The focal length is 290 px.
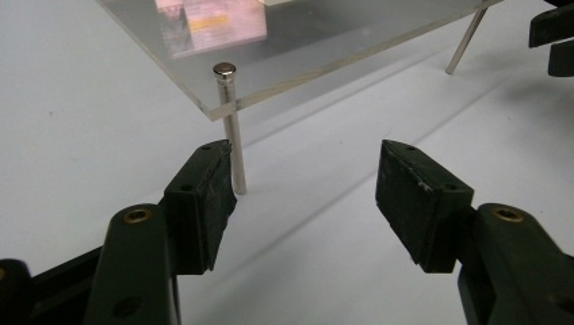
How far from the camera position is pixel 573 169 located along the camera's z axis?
21.1 centimetres

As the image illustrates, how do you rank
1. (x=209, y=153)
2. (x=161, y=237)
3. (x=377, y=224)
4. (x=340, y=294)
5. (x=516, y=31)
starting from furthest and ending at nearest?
(x=516, y=31) > (x=377, y=224) > (x=340, y=294) > (x=209, y=153) > (x=161, y=237)

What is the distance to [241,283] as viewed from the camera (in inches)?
5.02

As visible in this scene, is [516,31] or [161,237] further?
[516,31]

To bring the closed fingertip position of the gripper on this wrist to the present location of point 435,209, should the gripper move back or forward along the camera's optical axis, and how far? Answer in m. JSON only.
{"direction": "back", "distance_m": 0.040}

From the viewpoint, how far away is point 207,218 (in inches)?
2.91

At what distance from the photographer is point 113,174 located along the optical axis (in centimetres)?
14.5

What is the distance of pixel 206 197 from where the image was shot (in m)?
0.073

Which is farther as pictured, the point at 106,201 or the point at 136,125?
the point at 136,125

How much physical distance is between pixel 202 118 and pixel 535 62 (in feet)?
1.079

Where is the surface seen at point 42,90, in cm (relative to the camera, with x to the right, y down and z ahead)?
(-13.8, -4.1, 16.5)

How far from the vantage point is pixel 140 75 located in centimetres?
18.5

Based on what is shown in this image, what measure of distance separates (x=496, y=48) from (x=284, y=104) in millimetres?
248

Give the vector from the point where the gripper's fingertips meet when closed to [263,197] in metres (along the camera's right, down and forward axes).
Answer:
(-0.022, 0.016, 0.041)

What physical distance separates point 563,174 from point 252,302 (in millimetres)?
233

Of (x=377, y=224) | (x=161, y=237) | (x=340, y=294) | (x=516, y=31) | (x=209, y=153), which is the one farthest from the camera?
(x=516, y=31)

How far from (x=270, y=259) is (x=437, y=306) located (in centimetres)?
8.3

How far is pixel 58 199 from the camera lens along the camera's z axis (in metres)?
0.133

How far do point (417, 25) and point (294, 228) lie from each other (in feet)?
0.398

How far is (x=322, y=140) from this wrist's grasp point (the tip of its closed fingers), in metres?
0.073

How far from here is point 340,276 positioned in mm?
137

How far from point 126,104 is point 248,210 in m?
0.096

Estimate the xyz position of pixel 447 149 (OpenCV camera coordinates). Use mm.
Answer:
(109, -9, 198)

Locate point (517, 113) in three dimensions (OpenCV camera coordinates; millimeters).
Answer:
(188, -41, 238)

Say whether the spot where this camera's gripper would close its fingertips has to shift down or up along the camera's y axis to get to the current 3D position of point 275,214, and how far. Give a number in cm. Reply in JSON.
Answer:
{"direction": "down", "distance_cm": 2.4}

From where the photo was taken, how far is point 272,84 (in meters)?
0.107

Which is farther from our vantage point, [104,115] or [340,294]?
[104,115]
